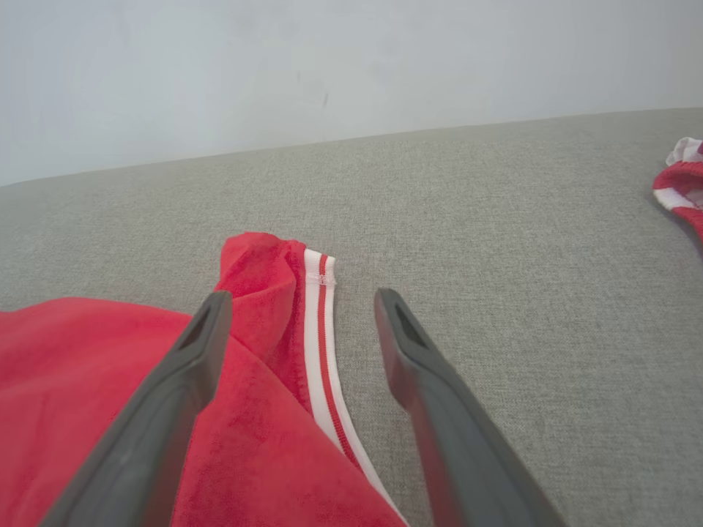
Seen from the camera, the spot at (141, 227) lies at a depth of 0.288 meters.
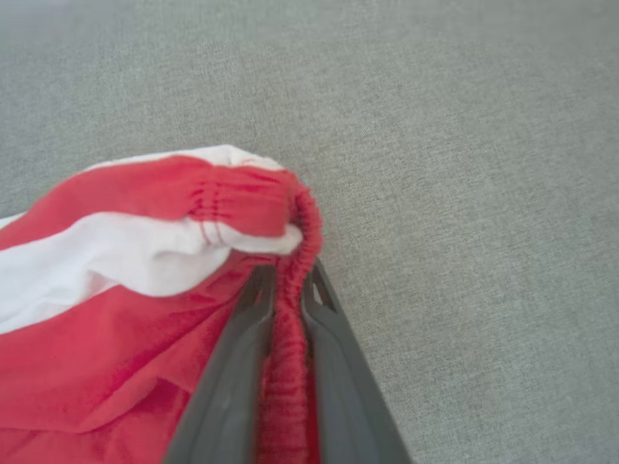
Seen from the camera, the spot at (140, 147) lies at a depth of 0.168 meters.
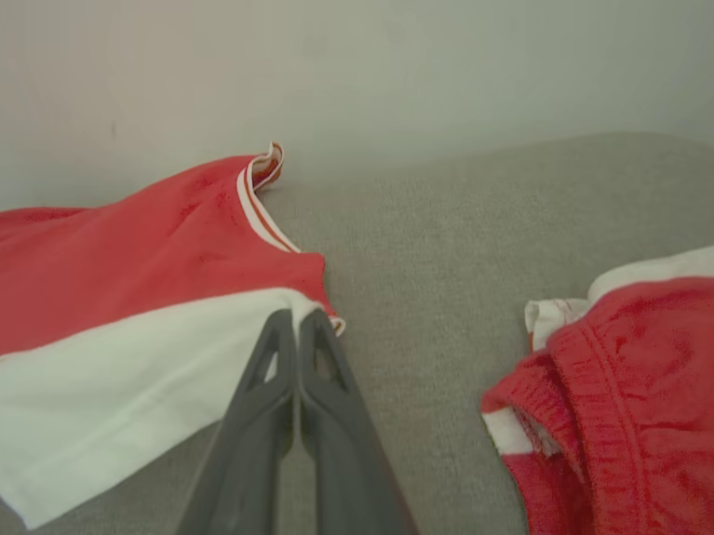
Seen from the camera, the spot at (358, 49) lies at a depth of 0.396 meters.
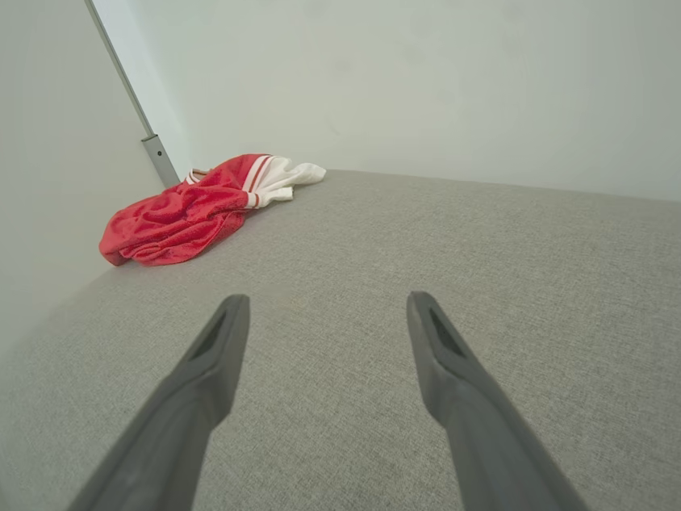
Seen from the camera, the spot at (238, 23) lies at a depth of 0.775 meters.
